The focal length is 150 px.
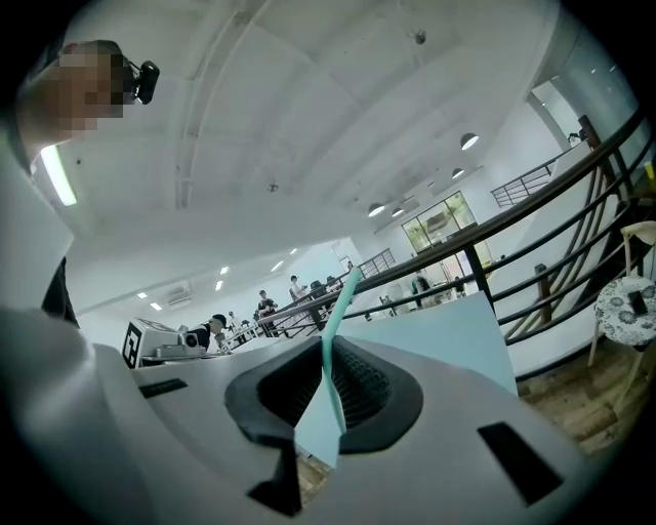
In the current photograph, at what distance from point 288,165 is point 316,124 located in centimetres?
104.6

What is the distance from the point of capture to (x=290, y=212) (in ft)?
13.430

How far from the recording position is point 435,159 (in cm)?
445.4

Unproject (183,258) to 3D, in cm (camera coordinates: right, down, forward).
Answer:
(-273.5, -2.6, 238.2)

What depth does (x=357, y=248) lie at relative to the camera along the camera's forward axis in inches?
235.32

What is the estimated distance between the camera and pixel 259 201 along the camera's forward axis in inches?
135.87

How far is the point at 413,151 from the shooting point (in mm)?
3854

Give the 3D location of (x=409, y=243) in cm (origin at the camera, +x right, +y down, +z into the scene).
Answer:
(372.4, -73.5, 624.8)

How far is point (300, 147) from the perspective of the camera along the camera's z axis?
2706mm

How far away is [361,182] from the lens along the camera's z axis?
15.100 ft

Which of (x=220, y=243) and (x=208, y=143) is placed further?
(x=220, y=243)

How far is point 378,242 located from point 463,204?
13.711ft

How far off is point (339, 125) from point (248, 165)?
1.987 m

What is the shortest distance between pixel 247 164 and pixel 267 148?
48.2cm

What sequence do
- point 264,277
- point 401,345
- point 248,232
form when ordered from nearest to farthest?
point 401,345
point 248,232
point 264,277

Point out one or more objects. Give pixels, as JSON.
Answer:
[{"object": "pale green straw", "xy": [340, 303]}]

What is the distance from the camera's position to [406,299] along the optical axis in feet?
3.181

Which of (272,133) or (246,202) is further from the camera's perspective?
(246,202)
